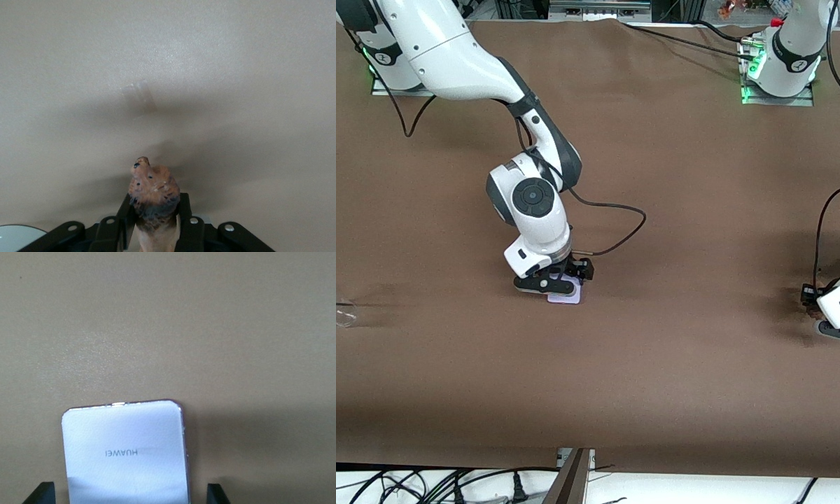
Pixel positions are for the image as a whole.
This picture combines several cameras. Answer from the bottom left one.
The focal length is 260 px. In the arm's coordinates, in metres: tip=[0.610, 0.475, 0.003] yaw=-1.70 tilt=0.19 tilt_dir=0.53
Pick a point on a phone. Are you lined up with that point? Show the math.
Phone: pixel (127, 468)
Going straight down, the gripper lands at: (133, 490)
Gap right in the image ~ -0.002 m
Gap up in the image ~ 0.016 m
Image right, in the arm's axes = (cos(yaw), sin(yaw)) = (cos(-1.70), sin(-1.70)) = (-0.129, -0.992)
Image up, in the arm's axes = (-sin(yaw), cos(yaw)) = (0.992, -0.129)
Move = gap right * image right + gap up * image up = -0.002 * (-0.129, -0.992) + 0.016 * (0.992, -0.129) = (0.016, 0.000) m
New position = tip + move = (0.610, 0.475) + (0.016, 0.000) = (0.626, 0.475) m
Length of the move = sqrt(0.016**2 + 0.000**2) = 0.016 m
Lined up (within 0.02 m)? 0.016 < 0.02, so yes
